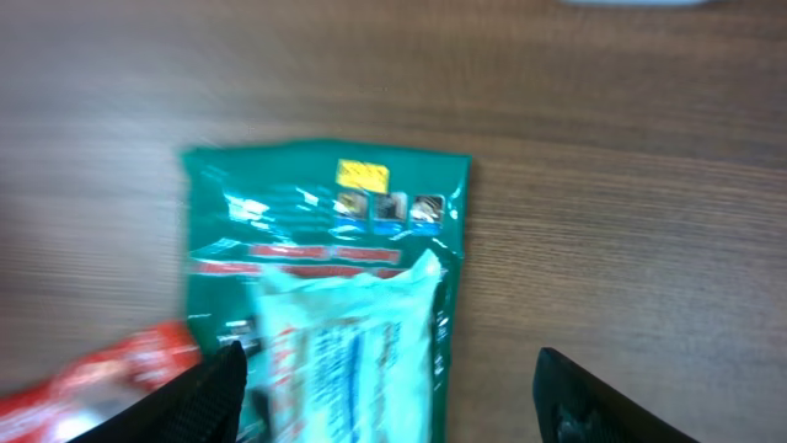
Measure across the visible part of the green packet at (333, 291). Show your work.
Real span: about 12.7 cm
Edge pixels: (187, 290), (457, 292)
Span in the image = sqrt((457 - 187)^2 + (292 - 290)^2) = 270 px
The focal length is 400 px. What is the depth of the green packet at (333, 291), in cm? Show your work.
Depth = focal length * real span / span in the image = 400 * 12.7 / 270 = 18.8 cm
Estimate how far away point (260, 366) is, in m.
0.170
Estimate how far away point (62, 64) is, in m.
0.203
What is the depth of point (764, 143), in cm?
20.0
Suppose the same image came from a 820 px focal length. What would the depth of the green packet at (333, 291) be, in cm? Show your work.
Depth = focal length * real span / span in the image = 820 * 12.7 / 270 = 38.6 cm
